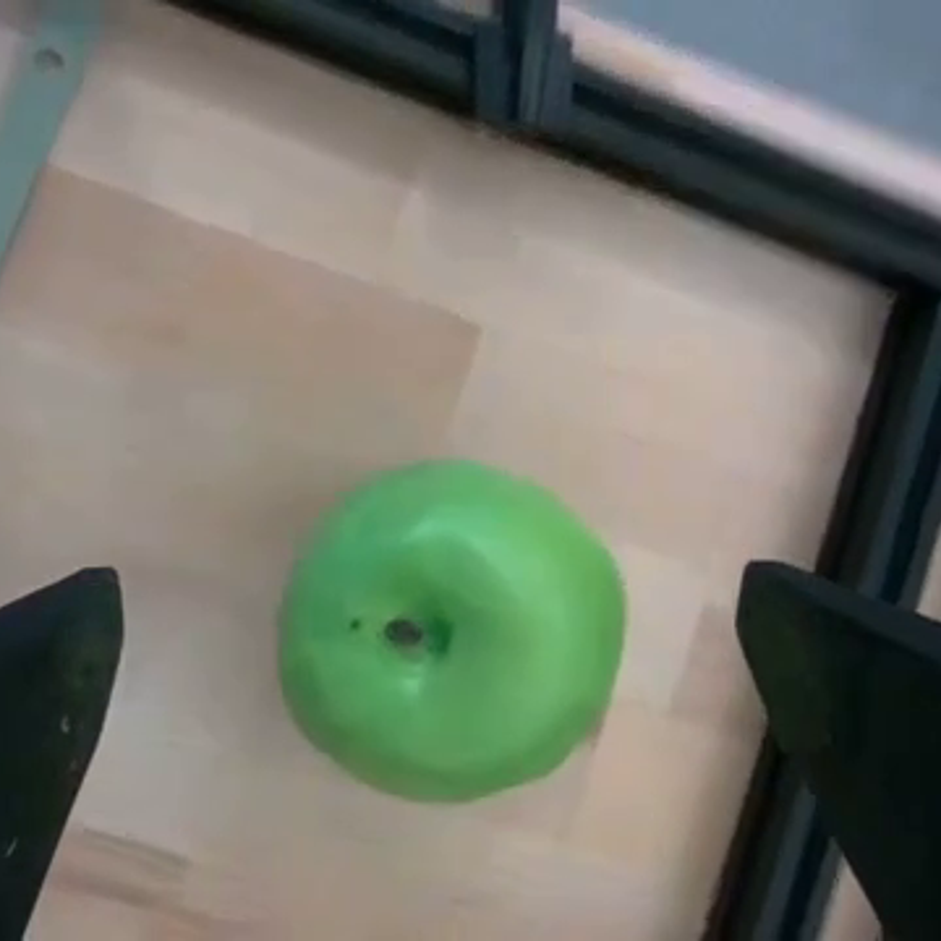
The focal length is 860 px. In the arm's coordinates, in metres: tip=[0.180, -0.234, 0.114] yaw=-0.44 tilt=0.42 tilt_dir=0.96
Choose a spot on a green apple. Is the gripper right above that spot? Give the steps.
Green apple: pixel (450, 628)
Where the gripper would land: (402, 574)
Gap right in the picture ≈ 0.009 m
Gap up in the picture ≈ -0.010 m
Picture right, in the arm's axes = (cos(yaw), sin(yaw)) = (cos(-0.44), sin(-0.44)) = (0.905, -0.426)
Picture up, in the arm's axes = (-sin(yaw), cos(yaw)) = (0.426, 0.905)
Move = gap right × picture right + gap up × picture up = 0.009 × (0.905, -0.426) + (-0.010) × (0.426, 0.905) = (0.004, -0.013) m
Goal = tip + move = (0.180, -0.234) + (0.004, -0.013) = (0.184, -0.247) m
Distance to move = √(0.004² + (-0.013)²) = 0.014 m
Lined up (within 0.02 m)? 0.014 < 0.02, so yes
